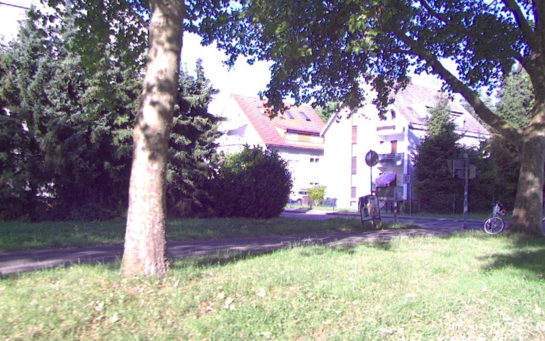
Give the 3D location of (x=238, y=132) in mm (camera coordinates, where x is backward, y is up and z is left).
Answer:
(-58875, 4211, 4099)

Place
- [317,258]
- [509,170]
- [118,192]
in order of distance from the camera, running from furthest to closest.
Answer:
[509,170] → [118,192] → [317,258]

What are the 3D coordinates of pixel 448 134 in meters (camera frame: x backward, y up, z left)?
(-40.31, 2.62, -13.29)

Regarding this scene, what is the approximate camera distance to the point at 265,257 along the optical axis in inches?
361

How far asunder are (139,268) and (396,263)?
16.0 feet

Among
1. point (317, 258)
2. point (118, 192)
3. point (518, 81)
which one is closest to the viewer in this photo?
point (317, 258)

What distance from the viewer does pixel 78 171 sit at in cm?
2009

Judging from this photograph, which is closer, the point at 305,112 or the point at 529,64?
the point at 529,64

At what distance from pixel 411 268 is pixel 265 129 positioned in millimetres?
51382

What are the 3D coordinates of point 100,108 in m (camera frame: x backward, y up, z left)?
(-12.04, 1.47, 4.22)

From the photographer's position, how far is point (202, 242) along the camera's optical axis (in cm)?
1174

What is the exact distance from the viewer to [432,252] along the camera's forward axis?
10.9 meters

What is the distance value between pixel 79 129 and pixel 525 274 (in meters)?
16.7

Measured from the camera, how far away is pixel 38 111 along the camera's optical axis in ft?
63.5

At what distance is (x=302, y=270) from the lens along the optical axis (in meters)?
7.82

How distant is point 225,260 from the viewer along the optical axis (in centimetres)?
849

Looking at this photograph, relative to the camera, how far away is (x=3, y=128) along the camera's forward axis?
19.3m

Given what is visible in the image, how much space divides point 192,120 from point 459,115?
31760mm

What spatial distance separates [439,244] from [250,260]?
5.38 m

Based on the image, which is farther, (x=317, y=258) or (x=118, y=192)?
(x=118, y=192)

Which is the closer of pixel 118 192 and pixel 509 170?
pixel 118 192

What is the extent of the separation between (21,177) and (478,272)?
17.1 m

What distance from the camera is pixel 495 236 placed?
14.8m
